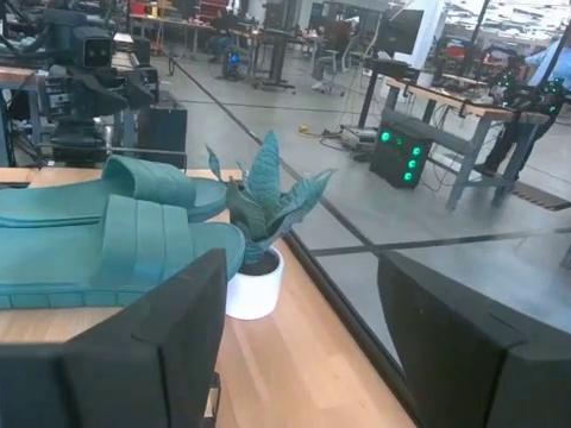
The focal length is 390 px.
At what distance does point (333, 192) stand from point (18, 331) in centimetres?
303.7

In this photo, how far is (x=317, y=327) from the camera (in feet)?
1.780

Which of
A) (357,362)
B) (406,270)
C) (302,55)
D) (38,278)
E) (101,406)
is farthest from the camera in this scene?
(302,55)

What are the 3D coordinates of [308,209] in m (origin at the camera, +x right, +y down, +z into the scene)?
(0.030, -0.006, 0.513)

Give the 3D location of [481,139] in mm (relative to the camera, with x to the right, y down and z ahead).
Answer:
(1541, -588, 3123)

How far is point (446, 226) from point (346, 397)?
2.795 m

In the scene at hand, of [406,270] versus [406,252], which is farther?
[406,252]

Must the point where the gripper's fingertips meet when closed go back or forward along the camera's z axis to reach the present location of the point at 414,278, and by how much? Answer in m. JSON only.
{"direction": "back", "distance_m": 0.021}

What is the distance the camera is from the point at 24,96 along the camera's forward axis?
1.776m

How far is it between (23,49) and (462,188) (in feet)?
10.590

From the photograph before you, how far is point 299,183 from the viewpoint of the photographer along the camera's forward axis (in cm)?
52.1

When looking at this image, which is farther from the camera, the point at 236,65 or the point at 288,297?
the point at 236,65

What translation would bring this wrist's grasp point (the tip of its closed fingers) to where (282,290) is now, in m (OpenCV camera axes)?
(-0.010, 0.101, 0.492)

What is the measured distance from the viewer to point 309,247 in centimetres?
239.3

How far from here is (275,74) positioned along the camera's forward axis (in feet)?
16.520

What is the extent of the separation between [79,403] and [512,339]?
6.3 centimetres

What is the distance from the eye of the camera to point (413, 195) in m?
3.425

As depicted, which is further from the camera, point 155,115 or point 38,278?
point 155,115

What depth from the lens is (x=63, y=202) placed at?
1.241ft

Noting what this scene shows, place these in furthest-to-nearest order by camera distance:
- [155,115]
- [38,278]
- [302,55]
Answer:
[302,55] > [155,115] > [38,278]

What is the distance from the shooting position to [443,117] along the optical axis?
349.7 centimetres

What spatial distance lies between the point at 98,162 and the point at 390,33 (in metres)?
3.725

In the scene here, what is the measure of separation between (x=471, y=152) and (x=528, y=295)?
4.250 feet

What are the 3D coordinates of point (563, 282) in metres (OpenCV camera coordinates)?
(1.742, 0.430, 2.510)

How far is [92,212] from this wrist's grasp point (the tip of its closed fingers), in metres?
0.328

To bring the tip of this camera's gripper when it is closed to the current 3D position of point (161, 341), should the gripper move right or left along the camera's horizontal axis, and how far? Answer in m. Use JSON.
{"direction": "left", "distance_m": 0.024}

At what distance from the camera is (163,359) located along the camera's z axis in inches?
2.47
